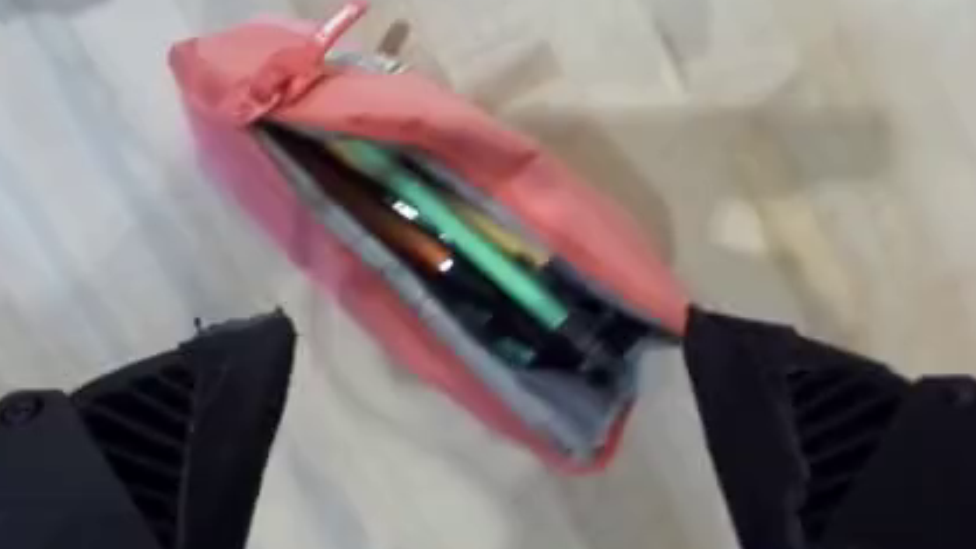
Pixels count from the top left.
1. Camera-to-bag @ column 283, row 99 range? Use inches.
11.2
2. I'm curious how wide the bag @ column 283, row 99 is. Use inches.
3.6
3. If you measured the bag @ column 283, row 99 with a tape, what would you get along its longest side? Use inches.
8.6
